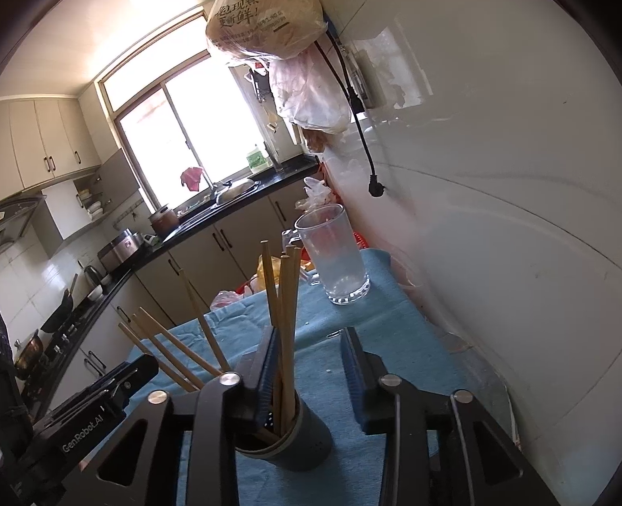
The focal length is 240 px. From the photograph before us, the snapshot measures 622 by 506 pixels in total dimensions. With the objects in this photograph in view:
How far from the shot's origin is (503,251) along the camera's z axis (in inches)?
9.22

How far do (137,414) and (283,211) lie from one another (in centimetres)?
138.3

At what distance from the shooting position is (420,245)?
50.1 centimetres

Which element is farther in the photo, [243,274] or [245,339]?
[243,274]

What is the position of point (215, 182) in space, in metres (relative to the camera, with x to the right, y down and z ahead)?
(-0.776, -0.583, 1.836)

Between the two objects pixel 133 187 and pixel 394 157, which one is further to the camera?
pixel 133 187

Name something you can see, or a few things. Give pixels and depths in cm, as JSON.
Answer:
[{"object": "cup", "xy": [296, 440], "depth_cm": 15.7}]

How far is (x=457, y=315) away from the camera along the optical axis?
1.391ft

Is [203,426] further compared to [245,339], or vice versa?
[245,339]

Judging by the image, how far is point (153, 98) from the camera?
1.446 meters

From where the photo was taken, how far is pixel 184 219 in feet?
5.932

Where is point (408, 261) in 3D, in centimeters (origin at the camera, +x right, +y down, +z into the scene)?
(26.3, 2.1, 62.3)

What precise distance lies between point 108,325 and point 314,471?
4.592 feet

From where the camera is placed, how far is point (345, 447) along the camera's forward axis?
19.7 cm

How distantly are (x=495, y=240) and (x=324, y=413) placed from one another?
301 millimetres

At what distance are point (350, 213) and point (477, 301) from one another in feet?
2.737

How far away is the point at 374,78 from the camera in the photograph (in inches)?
13.16

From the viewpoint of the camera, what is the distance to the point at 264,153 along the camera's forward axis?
175.8 cm
